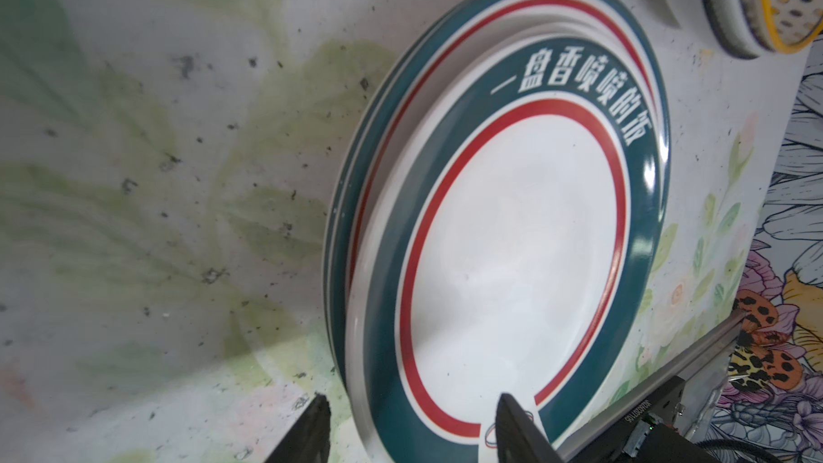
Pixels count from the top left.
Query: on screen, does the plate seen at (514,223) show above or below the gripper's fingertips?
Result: above
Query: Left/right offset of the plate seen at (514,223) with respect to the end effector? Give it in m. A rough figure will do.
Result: right: 0.04 m
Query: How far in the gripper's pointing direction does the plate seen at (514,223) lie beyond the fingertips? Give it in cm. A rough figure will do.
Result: roughly 6 cm
